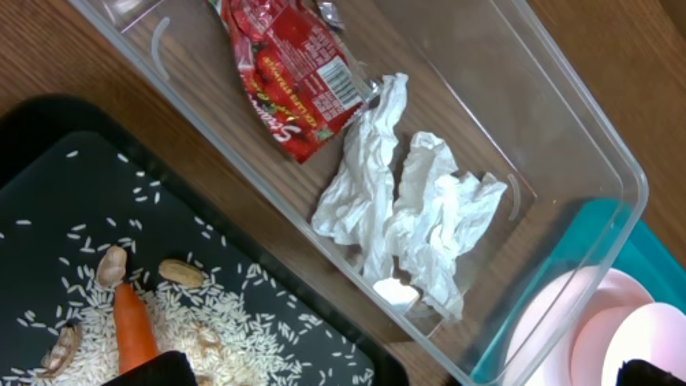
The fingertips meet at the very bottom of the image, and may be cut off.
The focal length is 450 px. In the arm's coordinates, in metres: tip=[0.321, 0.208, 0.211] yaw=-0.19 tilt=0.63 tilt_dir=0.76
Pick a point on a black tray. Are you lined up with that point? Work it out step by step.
Black tray: at (22, 245)
Where the gripper would land if lowered straight down: (275, 282)
Offset right in the image ≈ -0.137 m
Offset up in the image ≈ 0.024 m
Image right, in the arm's axes = (cos(yaw), sin(yaw)) = (cos(-0.19), sin(-0.19)) = (0.982, -0.189)
Image up, in the arm's axes = (-sin(yaw), cos(yaw)) = (0.189, 0.982)
Move = offset right · image right + offset up · image up = -0.137 · (0.982, -0.189) + 0.024 · (0.189, 0.982) = (-0.130, 0.049) m
Target = tip + move = (0.321, 0.208) + (-0.130, 0.049) = (0.191, 0.257) m
Length of the move = √((-0.130)² + 0.049²) = 0.139 m
Lined up (within 0.02 m)? 0.139 ≥ 0.02, so no
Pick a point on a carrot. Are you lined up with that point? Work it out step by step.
Carrot: at (134, 327)
Where the gripper would land if lowered straight down: (275, 282)
Offset right in the image ≈ -0.078 m
Offset up in the image ≈ -0.021 m
Image right, in the arm's axes = (cos(yaw), sin(yaw)) = (cos(-0.19), sin(-0.19)) = (0.982, -0.189)
Image up, in the arm's axes = (-sin(yaw), cos(yaw)) = (0.189, 0.982)
Move = offset right · image right + offset up · image up = -0.078 · (0.982, -0.189) + (-0.021) · (0.189, 0.982) = (-0.081, -0.006) m
Target = tip + move = (0.321, 0.208) + (-0.081, -0.006) = (0.240, 0.202) m
Length of the move = √((-0.081)² + (-0.006)²) = 0.081 m
Lined up (within 0.02 m)? 0.081 ≥ 0.02, so no
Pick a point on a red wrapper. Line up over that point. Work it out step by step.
Red wrapper: at (289, 67)
Where the gripper would land if lowered straight down: (275, 282)
Offset right in the image ≈ 0.002 m
Offset up in the image ≈ 0.137 m
Image right, in the arm's axes = (cos(yaw), sin(yaw)) = (cos(-0.19), sin(-0.19)) = (0.982, -0.189)
Image up, in the arm's axes = (-sin(yaw), cos(yaw)) = (0.189, 0.982)
Move = offset right · image right + offset up · image up = 0.002 · (0.982, -0.189) + 0.137 · (0.189, 0.982) = (0.028, 0.134) m
Target = tip + move = (0.321, 0.208) + (0.028, 0.134) = (0.349, 0.342) m
Length of the move = √(0.028² + 0.134²) = 0.137 m
Lined up before moving (within 0.02 m)? 0.137 ≥ 0.02, so no
